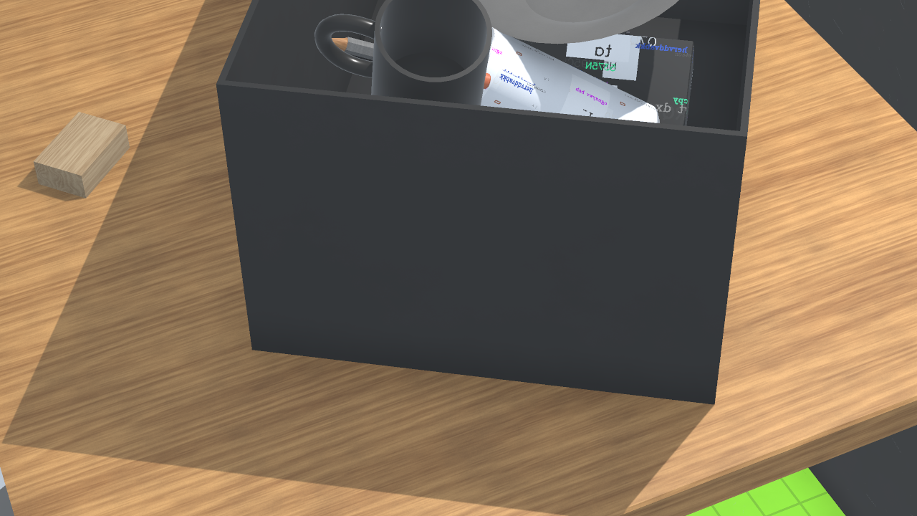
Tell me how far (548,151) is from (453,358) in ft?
0.622

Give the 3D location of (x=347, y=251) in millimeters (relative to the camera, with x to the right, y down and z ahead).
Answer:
(-68, -4, 1123)

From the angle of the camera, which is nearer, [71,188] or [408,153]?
[408,153]

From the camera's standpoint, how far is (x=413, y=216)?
109.3 cm

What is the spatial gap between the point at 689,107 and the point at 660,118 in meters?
0.118

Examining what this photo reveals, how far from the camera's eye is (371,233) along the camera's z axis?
1109mm

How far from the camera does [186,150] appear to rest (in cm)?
134.6

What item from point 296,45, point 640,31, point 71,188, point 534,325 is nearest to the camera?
point 534,325

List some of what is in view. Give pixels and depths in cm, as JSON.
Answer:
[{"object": "block", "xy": [82, 155], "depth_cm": 131.1}]

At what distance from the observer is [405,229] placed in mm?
1102

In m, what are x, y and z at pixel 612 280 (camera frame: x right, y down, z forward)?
(0.092, 0.013, 1.101)

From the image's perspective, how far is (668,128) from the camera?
1014mm

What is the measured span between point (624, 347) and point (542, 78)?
7.15 inches

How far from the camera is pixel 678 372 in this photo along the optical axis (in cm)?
114.6

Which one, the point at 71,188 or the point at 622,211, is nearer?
the point at 622,211

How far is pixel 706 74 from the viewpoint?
1.396 m

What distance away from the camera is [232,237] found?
4.194 feet

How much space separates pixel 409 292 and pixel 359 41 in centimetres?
15.8
